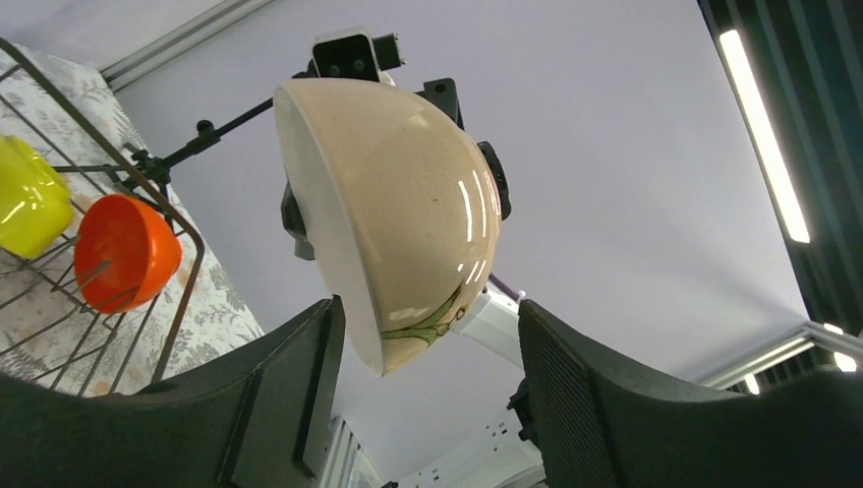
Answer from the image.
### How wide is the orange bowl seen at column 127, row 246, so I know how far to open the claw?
approx. 9.7 cm

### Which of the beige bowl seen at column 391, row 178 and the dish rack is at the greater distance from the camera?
the dish rack

